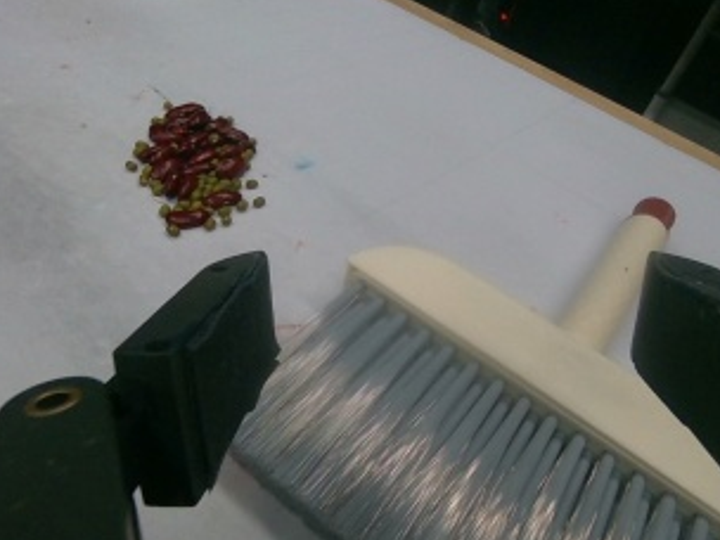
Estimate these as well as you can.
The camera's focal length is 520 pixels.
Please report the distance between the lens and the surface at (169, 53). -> 31.9 cm
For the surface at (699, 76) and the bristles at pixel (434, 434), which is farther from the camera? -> the surface at (699, 76)
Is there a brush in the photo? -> Yes, there is a brush in the photo.
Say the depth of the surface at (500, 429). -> 15.1 cm
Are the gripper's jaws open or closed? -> Open
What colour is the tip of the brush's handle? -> The tip of the handle is reddish-brown.
